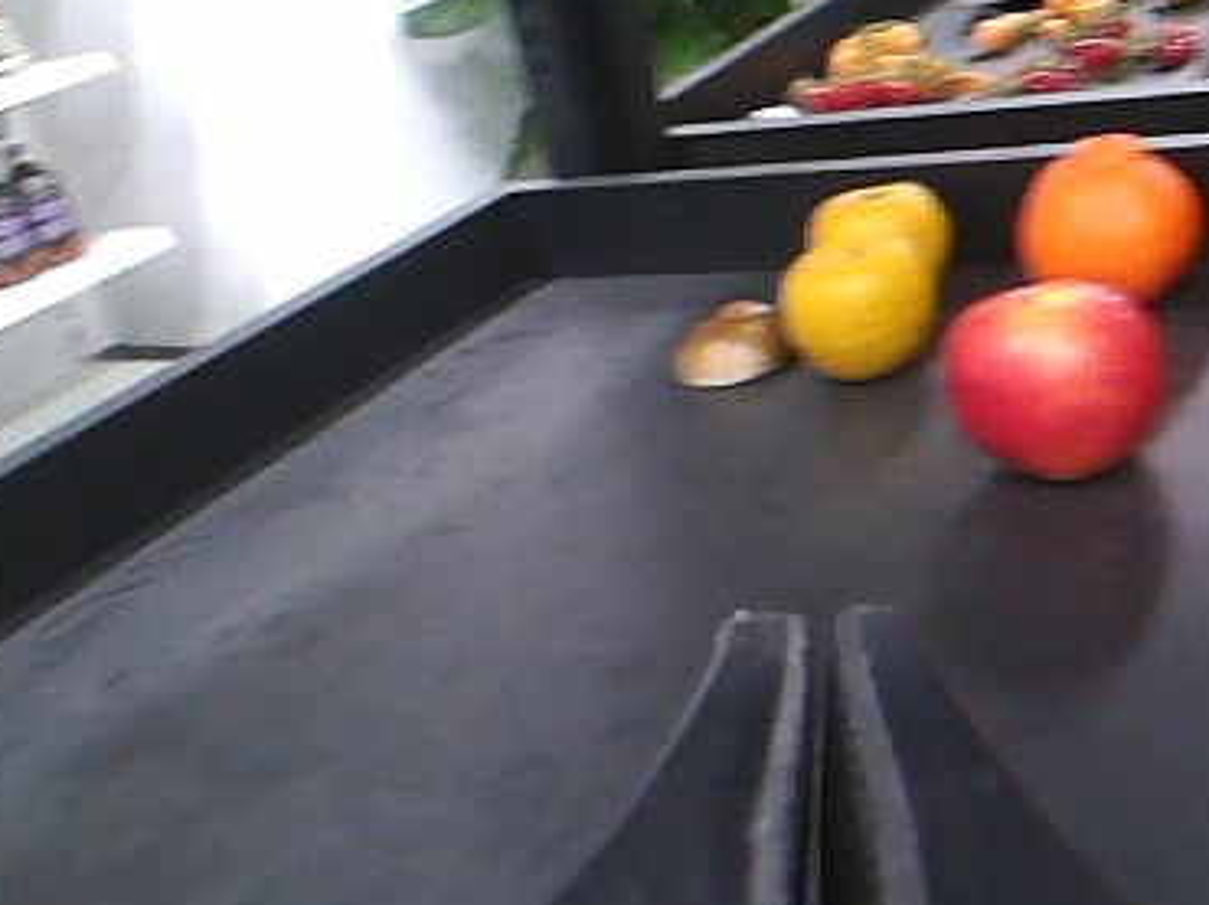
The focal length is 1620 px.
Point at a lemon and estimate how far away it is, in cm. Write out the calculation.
Location: (861, 295)
Edges: (779, 308), (936, 308)
Size in the image = 936 - 779 = 157 px
Physical size ≈ 8.6 cm
Distance from the camera = focal length * physical size / size in the image = 1620 * 8.6 / 157 = 88.7 cm
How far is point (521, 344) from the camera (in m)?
1.06
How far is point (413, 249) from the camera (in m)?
1.08
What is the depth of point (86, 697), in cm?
73.4
